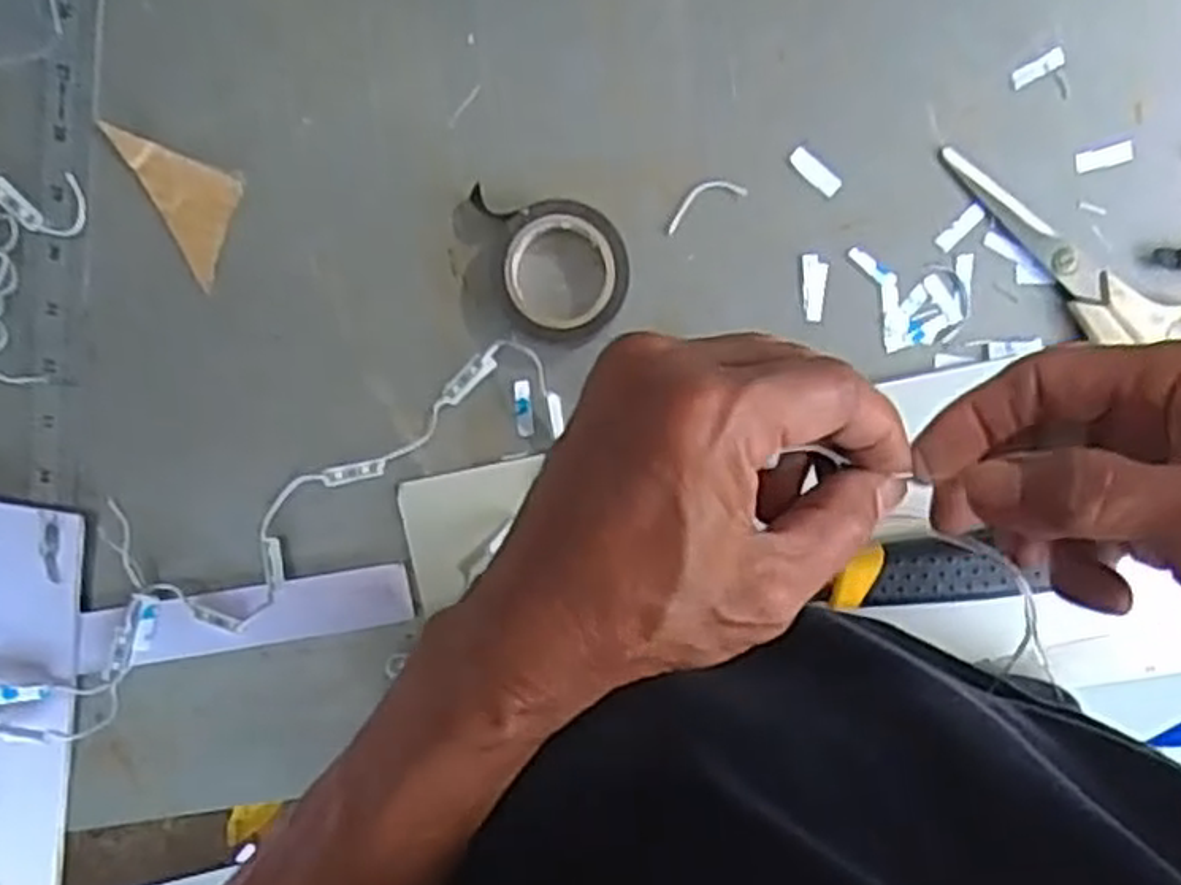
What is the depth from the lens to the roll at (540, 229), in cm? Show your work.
Opposite edges: (473, 185), (614, 316)
Physical span across the line of sight ≈ 8.6 cm
Span in pixels = √((614 - 473)² + (316 - 185)²) = 192 px
Focal length ≈ 1050 px
Distance from the camera = focal length × physical span / span in pixels = 1050 × 8.6 / 192 = 47.0 cm
